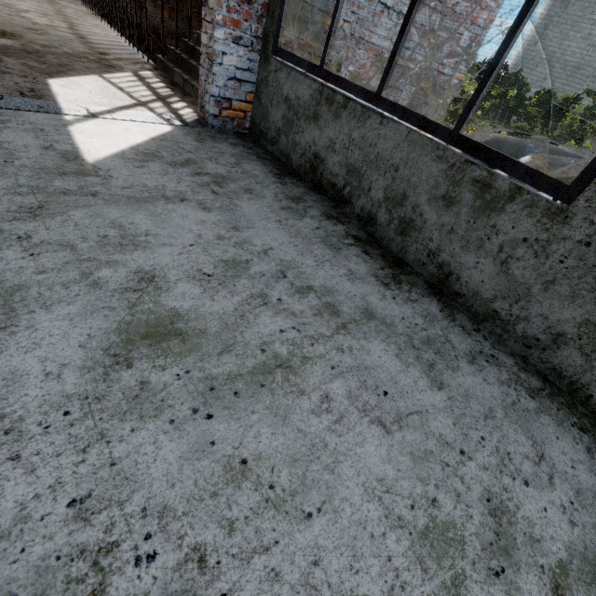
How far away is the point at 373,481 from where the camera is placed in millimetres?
1095

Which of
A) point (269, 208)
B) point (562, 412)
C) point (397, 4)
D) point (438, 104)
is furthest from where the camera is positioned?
point (438, 104)

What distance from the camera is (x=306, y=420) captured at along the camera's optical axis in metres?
1.19

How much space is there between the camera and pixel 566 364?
5.66 feet

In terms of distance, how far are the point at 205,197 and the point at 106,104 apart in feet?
6.20

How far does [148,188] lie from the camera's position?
2.12 m

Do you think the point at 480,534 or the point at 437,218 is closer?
the point at 480,534

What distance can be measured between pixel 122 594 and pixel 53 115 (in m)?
3.33

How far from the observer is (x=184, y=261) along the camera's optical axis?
5.49ft

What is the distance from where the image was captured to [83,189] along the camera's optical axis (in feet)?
6.23

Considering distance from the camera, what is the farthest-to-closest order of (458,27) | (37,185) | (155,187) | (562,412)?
(458,27) > (155,187) > (37,185) > (562,412)

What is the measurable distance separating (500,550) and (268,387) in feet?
3.27

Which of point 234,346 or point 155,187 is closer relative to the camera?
point 234,346

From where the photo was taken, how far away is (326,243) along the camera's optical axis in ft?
7.36

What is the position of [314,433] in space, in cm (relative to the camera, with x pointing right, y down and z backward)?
(6, 53, -116)

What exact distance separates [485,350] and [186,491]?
1779 mm

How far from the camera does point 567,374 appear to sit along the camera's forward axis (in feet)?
5.69

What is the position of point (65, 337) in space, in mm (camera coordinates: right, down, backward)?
(-911, 155, -1168)

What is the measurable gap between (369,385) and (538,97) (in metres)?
24.5

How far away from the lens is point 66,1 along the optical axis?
701 centimetres

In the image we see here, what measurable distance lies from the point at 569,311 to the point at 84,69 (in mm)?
5409

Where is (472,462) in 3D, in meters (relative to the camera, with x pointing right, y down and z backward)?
(0.74, 0.70, -1.26)

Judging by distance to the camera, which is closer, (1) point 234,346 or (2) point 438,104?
(1) point 234,346
